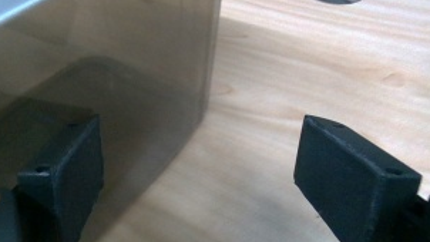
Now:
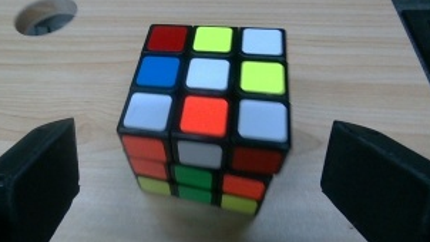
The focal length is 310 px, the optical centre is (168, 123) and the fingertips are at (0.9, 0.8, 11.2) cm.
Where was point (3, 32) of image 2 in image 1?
out of view
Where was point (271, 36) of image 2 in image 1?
out of view
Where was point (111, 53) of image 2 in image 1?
[410, 30]
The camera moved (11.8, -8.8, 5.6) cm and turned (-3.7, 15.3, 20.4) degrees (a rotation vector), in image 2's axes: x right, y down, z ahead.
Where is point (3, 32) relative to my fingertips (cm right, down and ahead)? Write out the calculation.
Same point in image 1: out of view, so can't triangulate
Depth by eye ≈ 23.3 cm
Right of the camera = (x - centre x) × depth / focal length = (3 - 168) × 23.3 / 310 = -12.4 cm
Down from the camera = (y - centre y) × depth / focal length = (32 - 123) × 23.3 / 310 = -6.8 cm
Offset = (right, down, depth) - fingertips = (-12.4, -6.8, 23.3) - (0.9, 0.8, 11.2) = (-13.3, -7.6, 12.1) cm
Is that point where the fingertips would close? no
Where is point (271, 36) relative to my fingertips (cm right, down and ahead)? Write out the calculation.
Same point in image 1: out of view, so can't triangulate
Depth by eye ≈ 11.7 cm
Right of the camera = (x - centre x) × depth / focal length = (271 - 168) × 11.7 / 310 = 3.9 cm
Down from the camera = (y - centre y) × depth / focal length = (36 - 123) × 11.7 / 310 = -3.3 cm
Offset = (right, down, depth) - fingertips = (3.9, -3.3, 11.7) - (0.9, 0.8, 11.2) = (3.0, -4.1, 0.5) cm
Is that point where the fingertips would close? no
